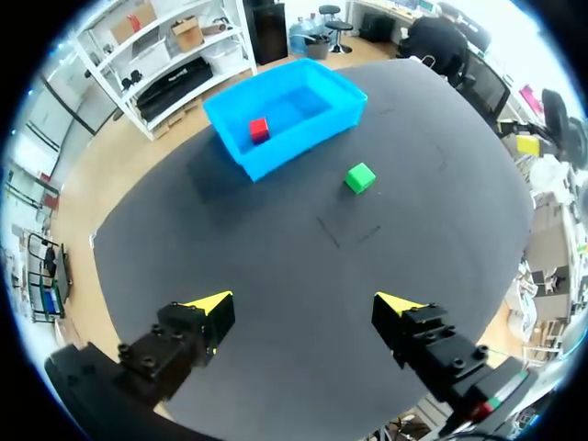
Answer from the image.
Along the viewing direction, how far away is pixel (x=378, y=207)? Pixel (x=378, y=207) has a depth from the camera of 27.6 centimeters.
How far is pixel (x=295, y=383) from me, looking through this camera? In camera coordinates, pixel (x=295, y=383) has a depth of 21.2 centimeters.
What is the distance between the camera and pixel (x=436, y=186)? Pixel (x=436, y=186) lies at roughly 28.5 centimeters from the camera.
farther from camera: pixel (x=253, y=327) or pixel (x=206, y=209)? Of pixel (x=253, y=327) and pixel (x=206, y=209), the one sitting further away is pixel (x=206, y=209).
